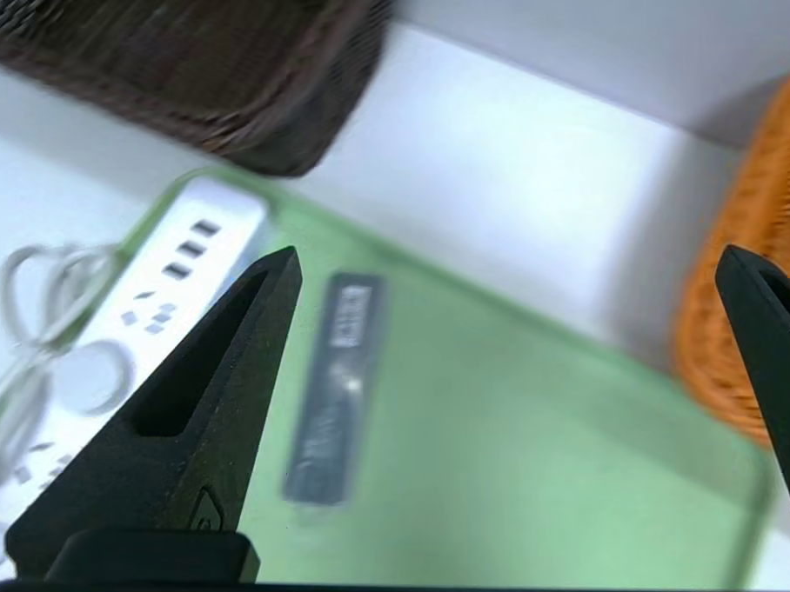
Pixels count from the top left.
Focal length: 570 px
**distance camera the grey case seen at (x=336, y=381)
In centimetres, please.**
30.5 cm

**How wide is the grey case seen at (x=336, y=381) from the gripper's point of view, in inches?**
1.2 in

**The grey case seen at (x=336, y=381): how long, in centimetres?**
12.9 cm

